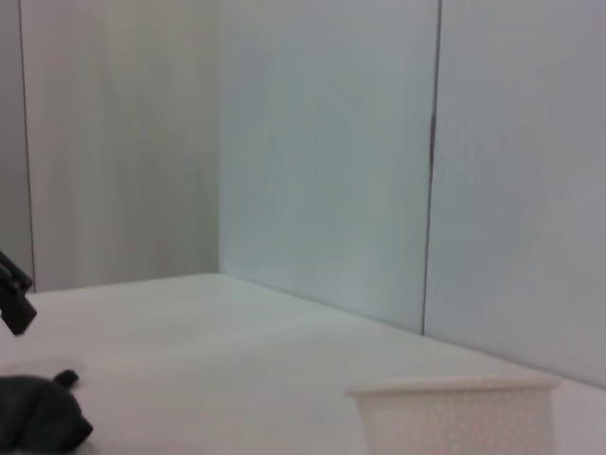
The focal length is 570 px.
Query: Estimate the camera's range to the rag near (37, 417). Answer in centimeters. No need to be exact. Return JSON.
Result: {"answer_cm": 33}
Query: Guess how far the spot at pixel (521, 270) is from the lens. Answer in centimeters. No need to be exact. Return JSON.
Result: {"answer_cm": 49}
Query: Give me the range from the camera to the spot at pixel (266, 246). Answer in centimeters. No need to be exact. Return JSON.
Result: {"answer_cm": 75}
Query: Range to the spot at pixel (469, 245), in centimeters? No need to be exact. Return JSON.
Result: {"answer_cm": 53}
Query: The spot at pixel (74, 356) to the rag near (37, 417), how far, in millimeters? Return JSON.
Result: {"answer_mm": 185}
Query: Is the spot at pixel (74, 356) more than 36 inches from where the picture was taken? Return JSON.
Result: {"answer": false}
